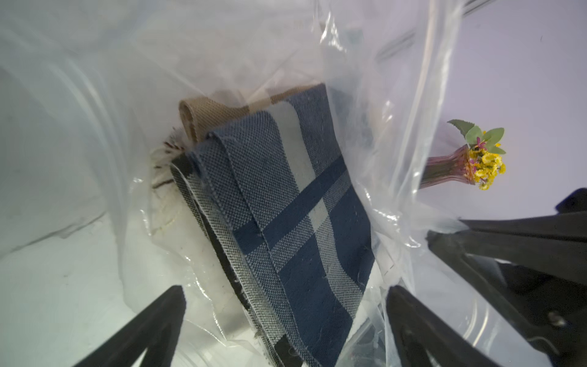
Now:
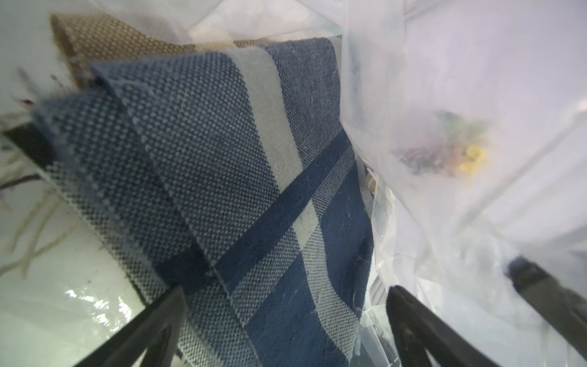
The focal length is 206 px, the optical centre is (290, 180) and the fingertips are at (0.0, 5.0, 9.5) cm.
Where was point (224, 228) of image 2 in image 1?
[267, 211]
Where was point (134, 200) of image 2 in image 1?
[226, 192]
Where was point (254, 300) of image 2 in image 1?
[283, 258]
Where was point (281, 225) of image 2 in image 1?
[300, 213]
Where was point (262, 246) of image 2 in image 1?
[288, 224]
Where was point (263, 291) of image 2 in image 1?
[289, 253]
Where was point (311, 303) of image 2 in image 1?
[322, 271]
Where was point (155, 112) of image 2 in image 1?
[237, 149]
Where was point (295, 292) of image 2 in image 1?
[310, 260]
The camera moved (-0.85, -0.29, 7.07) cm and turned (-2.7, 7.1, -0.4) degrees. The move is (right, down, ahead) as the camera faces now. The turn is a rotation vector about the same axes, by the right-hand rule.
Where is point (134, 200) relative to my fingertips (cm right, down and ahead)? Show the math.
In image 1: (226, 192)
Lens distortion: small
Without the rotation = (226, 192) rotated by (2.7, -7.1, 0.4) degrees = (197, 182)
Parallax in x = 197 − 134 = 63 px
Pixels from centre = 197 − 290 = -93 px
Depth = (focal length × move right − pixels from centre × move ahead) ÷ parallax = (206 × (-0.85) − (-93) × 7.07) ÷ 63 = (-175.1 − (-657.51)) ÷ 63 = 482.41 ÷ 63 = 7.7 cm
Right of the camera = (x − centre x) × depth ÷ focal length = (134 − 290) × 7.7 ÷ 206 = -5.8 cm
Down from the camera = (y − centre y) × depth ÷ focal length = (200 − 180) × 7.7 ÷ 206 = 0.7 cm
From the fingertips = (right, down, depth) − fingertips = (-5.8, 0.7, 7.7) − (0.0, 5.0, 9.5) = (-5.8, -4.3, -1.8) cm
Between the fingers? no
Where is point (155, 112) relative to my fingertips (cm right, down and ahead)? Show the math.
In image 1: (237, 149)
Lens distortion: small
Without the rotation = (237, 149) rotated by (2.7, -7.1, 0.4) degrees = (208, 137)
Parallax in x = 208 − 155 = 53 px
Pixels from centre = 208 − 290 = -82 px
Depth = (focal length × move right − pixels from centre × move ahead) ÷ parallax = (206 × (-0.85) − (-82) × 7.07) ÷ 53 = (-175.1 − (-579.74)) ÷ 53 = 404.64 ÷ 53 = 7.6 cm
Right of the camera = (x − centre x) × depth ÷ focal length = (155 − 290) × 7.6 ÷ 206 = -5.0 cm
Down from the camera = (y − centre y) × depth ÷ focal length = (112 − 180) × 7.6 ÷ 206 = -2.5 cm
From the fingertips = (right, down, depth) − fingertips = (-5.0, -2.5, 7.6) − (0.0, 5.0, 9.5) = (-5.0, -7.5, -1.9) cm
Between the fingers? no
